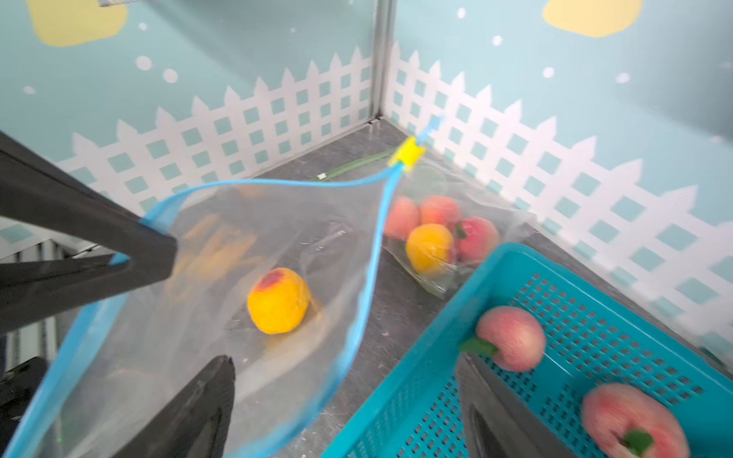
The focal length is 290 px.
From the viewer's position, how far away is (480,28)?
49.8 cm

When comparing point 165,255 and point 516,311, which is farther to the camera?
point 516,311

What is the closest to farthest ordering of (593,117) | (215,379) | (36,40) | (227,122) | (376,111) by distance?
1. (215,379)
2. (36,40)
3. (593,117)
4. (227,122)
5. (376,111)

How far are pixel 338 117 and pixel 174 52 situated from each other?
1.241 ft

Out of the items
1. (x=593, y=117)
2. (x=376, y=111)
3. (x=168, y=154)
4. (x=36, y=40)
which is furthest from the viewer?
(x=376, y=111)

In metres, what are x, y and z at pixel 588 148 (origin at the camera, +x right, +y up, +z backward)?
(0.340, 0.117, -0.470)

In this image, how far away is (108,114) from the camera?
40.5 cm

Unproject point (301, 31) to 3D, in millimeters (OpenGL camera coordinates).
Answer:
(-126, 352, -526)

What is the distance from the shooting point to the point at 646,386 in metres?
0.350

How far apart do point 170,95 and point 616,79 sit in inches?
26.08

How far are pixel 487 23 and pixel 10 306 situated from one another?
0.617m

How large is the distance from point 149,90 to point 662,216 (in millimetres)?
787

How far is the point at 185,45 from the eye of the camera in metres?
0.417

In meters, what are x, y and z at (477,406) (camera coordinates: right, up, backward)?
(0.030, -0.046, -0.085)

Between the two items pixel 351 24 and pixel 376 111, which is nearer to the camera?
pixel 351 24

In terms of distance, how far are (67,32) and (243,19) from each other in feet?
0.771

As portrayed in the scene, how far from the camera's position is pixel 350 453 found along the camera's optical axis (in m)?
0.254

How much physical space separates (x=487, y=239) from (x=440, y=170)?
0.195 meters

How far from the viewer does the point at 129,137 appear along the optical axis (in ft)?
1.446

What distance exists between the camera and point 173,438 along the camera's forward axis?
0.206 feet

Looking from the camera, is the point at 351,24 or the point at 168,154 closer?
the point at 168,154

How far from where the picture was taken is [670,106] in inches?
15.15

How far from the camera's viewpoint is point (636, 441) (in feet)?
1.011
